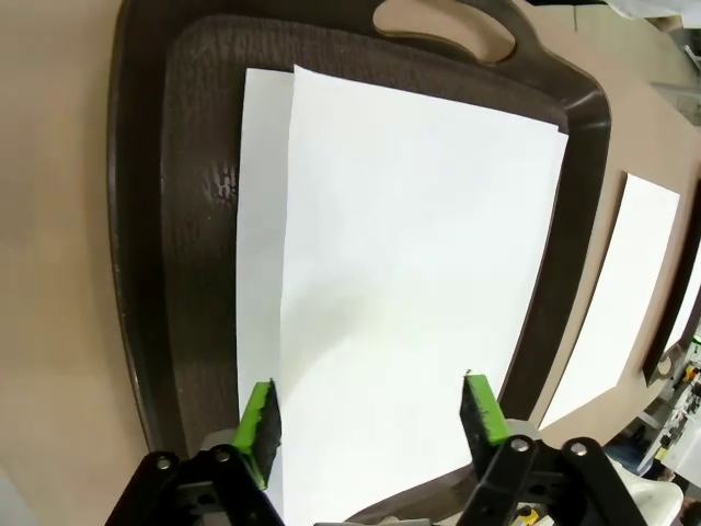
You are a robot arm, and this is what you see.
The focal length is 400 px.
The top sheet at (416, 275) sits twenty-two centimetres from the camera.
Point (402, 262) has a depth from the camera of twenty-one centimetres.
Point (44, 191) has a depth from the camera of twelve centimetres.
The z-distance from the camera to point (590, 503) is seven centimetres.
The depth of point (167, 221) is fifteen centimetres.
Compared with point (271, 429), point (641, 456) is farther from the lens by one hundred sixty-eight centimetres.
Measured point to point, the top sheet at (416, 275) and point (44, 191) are nineteen centimetres apart.
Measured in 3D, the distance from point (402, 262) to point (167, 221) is twelve centimetres.
